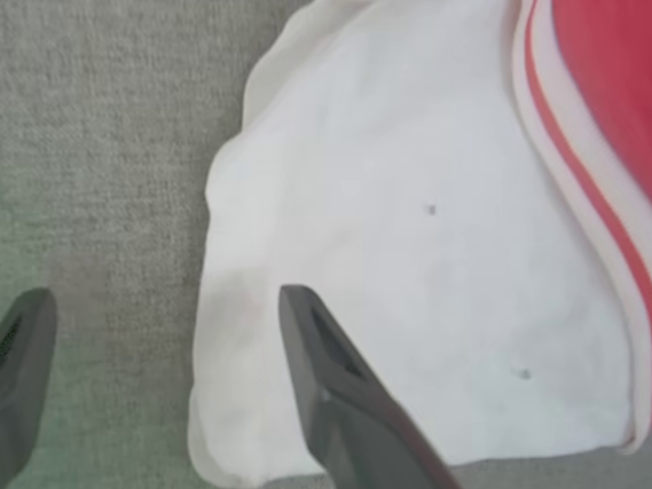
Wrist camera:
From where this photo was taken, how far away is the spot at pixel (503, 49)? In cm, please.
Around 14.3 cm.
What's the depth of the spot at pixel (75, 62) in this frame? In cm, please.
Around 10.0 cm.
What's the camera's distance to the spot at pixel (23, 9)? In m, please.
Around 0.096 m.
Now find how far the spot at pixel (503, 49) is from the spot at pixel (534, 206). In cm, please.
Around 3.8 cm.
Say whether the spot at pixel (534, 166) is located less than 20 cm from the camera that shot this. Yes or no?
Yes.
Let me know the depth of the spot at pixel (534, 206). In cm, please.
Around 15.1 cm.
